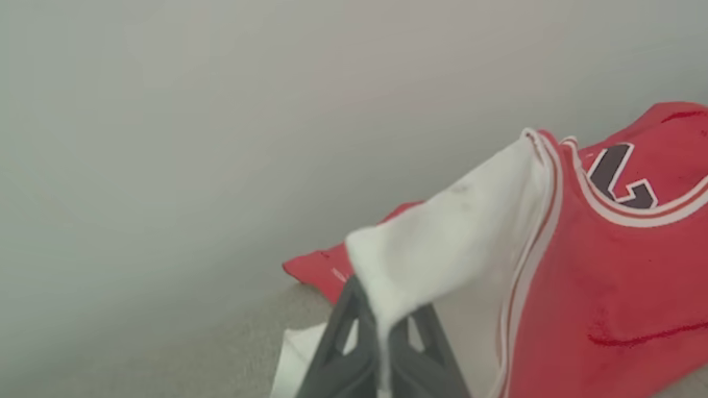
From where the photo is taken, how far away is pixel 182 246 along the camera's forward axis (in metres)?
0.479

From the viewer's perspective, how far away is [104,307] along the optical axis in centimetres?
49.8

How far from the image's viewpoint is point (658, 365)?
0.732 ft

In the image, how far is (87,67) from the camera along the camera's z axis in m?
0.381

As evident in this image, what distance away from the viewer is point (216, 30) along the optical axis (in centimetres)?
38.6

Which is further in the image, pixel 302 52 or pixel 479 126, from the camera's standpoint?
pixel 479 126

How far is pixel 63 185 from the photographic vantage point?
424 millimetres

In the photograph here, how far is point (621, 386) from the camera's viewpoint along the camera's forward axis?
219 mm

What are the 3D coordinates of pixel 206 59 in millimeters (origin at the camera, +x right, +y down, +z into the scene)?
(-106, -101, 395)

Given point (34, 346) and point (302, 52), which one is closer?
point (302, 52)

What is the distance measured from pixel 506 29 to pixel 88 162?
1.158 ft

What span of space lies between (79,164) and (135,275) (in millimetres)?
119

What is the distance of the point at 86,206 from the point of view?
1.438 ft

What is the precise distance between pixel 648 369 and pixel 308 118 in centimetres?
31.5

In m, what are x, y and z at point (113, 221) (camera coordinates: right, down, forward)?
(-0.202, 0.020, 0.450)

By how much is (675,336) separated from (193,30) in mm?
362

